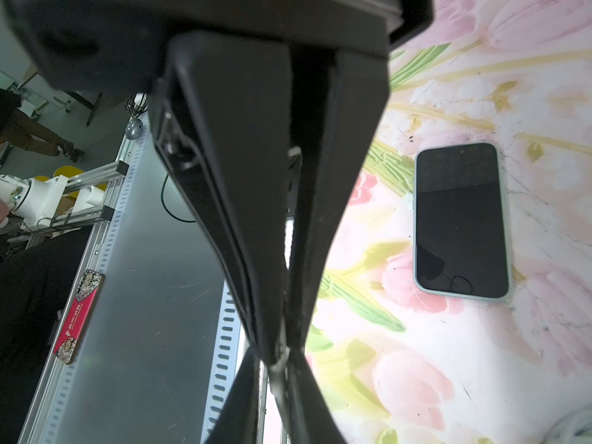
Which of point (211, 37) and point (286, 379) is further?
point (286, 379)

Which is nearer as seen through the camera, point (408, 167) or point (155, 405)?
point (408, 167)

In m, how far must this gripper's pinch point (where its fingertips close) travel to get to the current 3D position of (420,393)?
0.213

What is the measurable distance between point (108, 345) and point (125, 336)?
4.9 cm

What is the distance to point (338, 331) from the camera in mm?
287

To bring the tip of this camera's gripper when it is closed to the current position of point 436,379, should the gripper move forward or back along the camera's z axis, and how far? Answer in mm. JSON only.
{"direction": "forward", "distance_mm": 146}

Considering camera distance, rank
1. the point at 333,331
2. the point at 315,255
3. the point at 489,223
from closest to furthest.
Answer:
the point at 315,255, the point at 489,223, the point at 333,331

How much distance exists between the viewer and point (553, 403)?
0.211m

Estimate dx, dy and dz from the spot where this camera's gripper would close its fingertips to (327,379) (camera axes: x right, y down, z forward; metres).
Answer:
(0.041, 0.109, 0.180)

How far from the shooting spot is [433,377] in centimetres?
24.3

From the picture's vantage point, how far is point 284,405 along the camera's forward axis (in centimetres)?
8.3

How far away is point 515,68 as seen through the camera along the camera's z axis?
303 mm

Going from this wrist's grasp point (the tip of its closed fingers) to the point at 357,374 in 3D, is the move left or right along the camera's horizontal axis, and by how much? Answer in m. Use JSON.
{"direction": "right", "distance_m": 0.071}

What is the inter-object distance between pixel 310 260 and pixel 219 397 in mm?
333

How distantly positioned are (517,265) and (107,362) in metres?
0.598

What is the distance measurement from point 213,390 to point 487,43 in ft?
1.757

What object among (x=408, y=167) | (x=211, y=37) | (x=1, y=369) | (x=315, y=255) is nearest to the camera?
(x=211, y=37)

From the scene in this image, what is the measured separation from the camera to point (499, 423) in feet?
0.716

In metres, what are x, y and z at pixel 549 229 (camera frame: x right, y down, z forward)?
(0.222, 0.006, 0.245)

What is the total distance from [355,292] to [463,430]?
13.1 centimetres

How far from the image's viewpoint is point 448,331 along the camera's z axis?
9.83 inches

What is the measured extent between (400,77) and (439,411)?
368 mm

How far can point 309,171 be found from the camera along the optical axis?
64mm

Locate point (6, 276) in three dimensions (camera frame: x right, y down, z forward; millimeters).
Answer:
(-859, 150, 650)

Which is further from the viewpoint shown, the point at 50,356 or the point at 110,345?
the point at 50,356

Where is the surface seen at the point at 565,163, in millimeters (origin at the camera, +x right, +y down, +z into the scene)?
(246, -51, 256)

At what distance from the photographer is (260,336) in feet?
0.237
